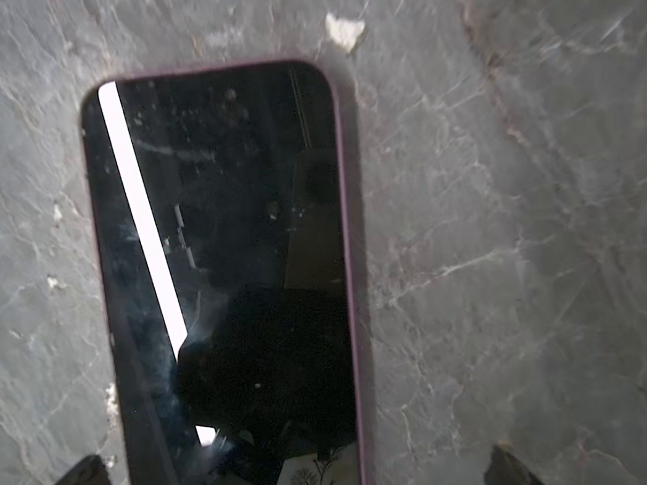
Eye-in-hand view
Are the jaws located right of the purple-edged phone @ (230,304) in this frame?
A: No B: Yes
B
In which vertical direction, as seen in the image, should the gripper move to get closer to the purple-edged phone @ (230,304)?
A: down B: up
B
